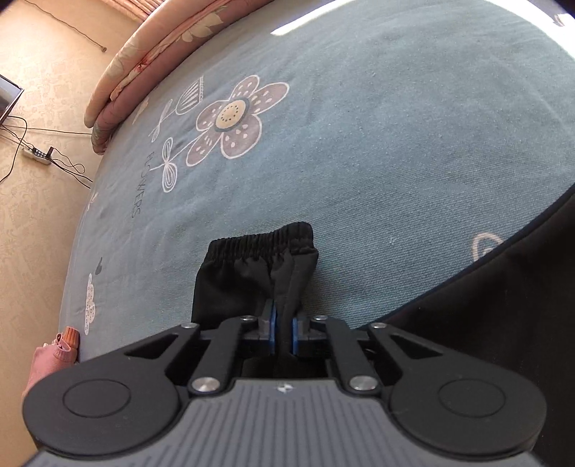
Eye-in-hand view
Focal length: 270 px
Camera-to-blue flowered bed sheet at <359, 144> range, in mm?
Around 206 millimeters
At what distance from the camera does the printed flower at <234, 119> appear, in mm?
Around 327 millimeters
From where this photo was taken, how far away is the point at <165, 186>, in mm?
Around 368 millimeters
Calculate the distance from the printed flower at <234, 119> to the blue flowered bed sheet at <359, 144>. Answer in mm.
Around 196 millimeters
Work out which of the point at <446, 222> and the point at <357, 76> is closer to the camera.
The point at <446, 222>
please estimate depth for the point at <244, 157>
Answer in mm.
Around 284 millimeters
From the camera, how far is the point at <352, 361>, in mm?
Around 72 millimeters
